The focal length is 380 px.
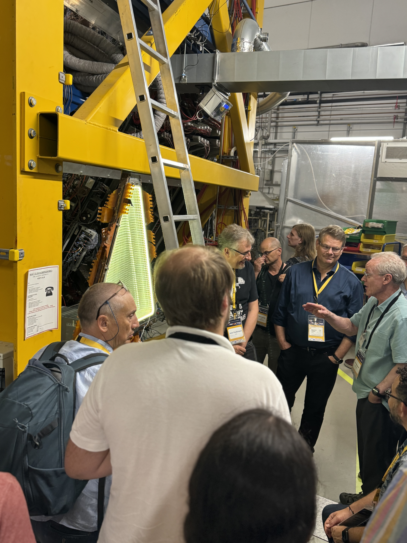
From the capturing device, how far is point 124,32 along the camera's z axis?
189 centimetres

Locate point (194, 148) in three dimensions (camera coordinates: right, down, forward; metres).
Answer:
(-0.09, -1.25, 3.85)

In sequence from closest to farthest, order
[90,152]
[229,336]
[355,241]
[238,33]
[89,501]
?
[89,501], [90,152], [229,336], [238,33], [355,241]

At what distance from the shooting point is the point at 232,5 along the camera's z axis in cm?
394

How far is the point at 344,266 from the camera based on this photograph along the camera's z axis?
6.07m

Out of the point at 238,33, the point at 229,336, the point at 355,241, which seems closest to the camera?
the point at 229,336

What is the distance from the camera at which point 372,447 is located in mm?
2373

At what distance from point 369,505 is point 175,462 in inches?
48.8

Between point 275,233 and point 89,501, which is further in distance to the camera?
point 275,233

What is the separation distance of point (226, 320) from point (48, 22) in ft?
4.79

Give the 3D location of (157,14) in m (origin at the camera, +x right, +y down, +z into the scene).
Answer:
(-0.26, -1.45, 2.15)

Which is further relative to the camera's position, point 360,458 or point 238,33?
point 238,33

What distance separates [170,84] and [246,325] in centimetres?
182

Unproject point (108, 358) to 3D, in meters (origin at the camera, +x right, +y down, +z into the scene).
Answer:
(-0.25, 0.23, 1.00)

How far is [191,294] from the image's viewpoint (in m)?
0.95

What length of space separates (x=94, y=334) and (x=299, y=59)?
8.37ft

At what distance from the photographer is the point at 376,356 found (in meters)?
2.36

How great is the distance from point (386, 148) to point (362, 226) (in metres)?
1.33

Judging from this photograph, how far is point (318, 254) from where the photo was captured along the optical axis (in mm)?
2959

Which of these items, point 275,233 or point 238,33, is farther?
point 275,233

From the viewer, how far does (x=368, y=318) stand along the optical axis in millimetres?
2551

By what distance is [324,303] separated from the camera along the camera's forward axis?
2.89m

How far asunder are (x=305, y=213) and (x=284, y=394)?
657cm
